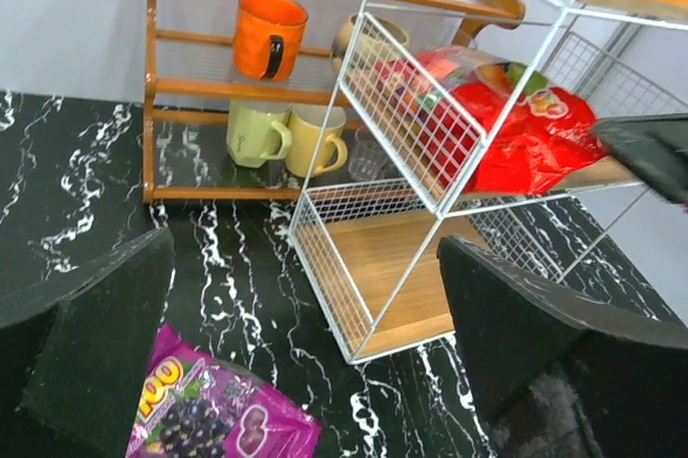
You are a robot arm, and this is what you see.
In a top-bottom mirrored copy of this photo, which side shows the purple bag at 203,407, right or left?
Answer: left
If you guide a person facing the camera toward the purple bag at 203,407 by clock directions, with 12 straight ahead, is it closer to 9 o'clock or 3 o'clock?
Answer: 3 o'clock
